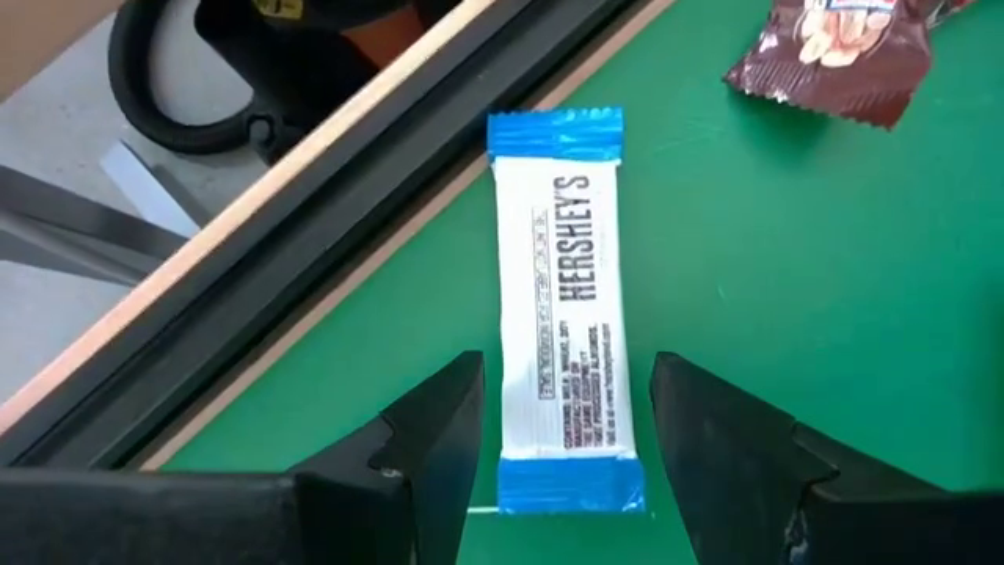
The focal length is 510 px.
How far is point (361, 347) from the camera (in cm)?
12.8
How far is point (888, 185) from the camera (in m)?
0.13
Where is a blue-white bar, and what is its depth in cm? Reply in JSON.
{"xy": [565, 306], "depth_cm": 11.7}
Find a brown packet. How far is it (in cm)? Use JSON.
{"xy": [832, 55], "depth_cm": 11.4}
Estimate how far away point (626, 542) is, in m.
0.12
